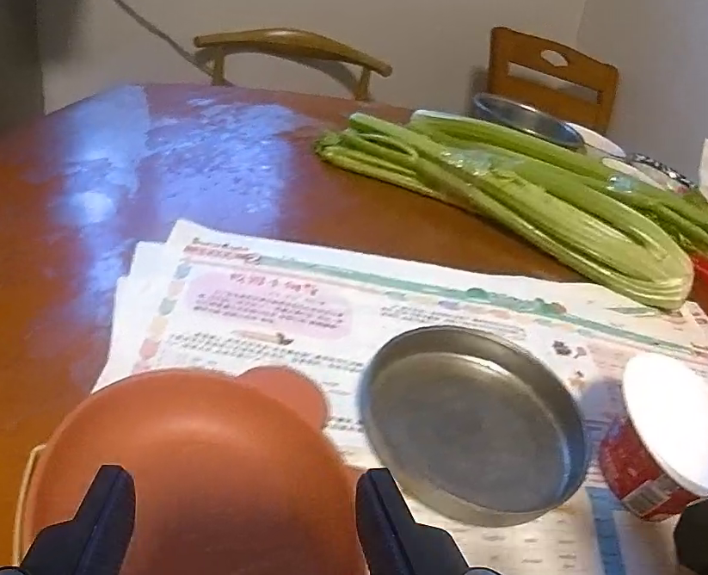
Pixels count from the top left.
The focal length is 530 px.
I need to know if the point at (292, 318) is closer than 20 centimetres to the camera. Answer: No.
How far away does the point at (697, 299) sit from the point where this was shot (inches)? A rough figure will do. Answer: ~21 inches.
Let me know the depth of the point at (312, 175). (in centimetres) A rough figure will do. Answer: ~52 centimetres.
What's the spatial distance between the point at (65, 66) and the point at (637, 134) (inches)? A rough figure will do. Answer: ~60 inches.
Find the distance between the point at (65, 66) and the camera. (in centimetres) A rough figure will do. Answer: ~118 centimetres.
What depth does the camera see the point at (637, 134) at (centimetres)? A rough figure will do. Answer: ~125 centimetres.
